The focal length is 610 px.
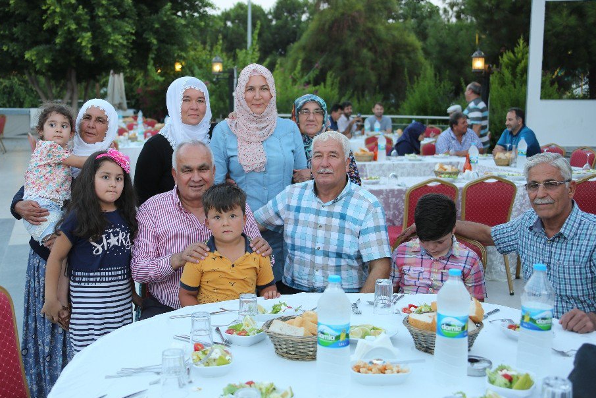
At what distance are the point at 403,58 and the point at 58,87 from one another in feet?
47.0

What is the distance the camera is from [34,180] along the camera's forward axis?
128 inches

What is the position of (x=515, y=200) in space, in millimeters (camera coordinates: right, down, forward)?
(2121, 16, 5962)

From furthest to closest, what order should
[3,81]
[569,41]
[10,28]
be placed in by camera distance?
[3,81] → [10,28] → [569,41]

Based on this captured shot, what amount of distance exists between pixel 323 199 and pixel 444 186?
7.78 ft

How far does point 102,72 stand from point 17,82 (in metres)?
9.52

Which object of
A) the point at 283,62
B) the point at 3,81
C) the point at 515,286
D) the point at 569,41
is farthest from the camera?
the point at 283,62

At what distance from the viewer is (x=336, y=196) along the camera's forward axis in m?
3.12

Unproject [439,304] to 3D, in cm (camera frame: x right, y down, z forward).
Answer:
(42, 31, 179)

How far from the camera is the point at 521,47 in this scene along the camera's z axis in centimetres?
1541

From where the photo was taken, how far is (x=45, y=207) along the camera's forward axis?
3.22 meters

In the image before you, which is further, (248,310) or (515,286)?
(515,286)

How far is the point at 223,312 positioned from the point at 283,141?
5.15ft

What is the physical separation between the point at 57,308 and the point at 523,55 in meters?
14.8

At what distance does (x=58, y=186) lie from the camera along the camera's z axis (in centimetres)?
330

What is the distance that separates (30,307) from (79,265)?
2.08 ft

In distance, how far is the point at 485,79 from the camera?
1386 centimetres

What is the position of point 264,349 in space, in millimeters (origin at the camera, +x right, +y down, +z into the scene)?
(-110, 496, 2008)

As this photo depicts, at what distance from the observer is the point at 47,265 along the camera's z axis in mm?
2825

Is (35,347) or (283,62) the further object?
(283,62)

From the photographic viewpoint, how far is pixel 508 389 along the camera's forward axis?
1621 mm

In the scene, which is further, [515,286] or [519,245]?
[515,286]

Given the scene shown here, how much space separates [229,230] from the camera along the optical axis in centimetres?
270
